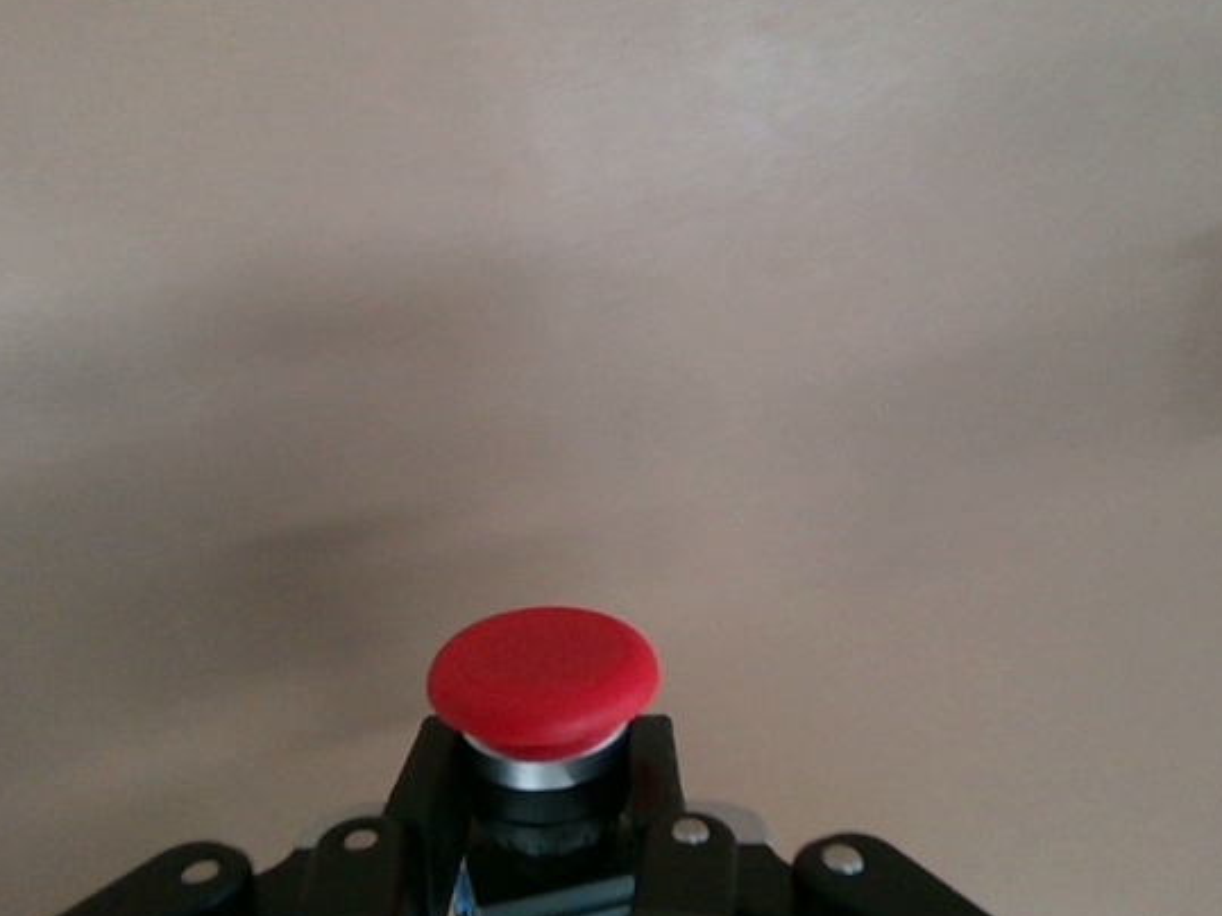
The width of the red-capped button seen at <540, 683> is 38 mm.
From the viewpoint of this photo, the red-capped button seen at <540, 683> is 141 mm away.
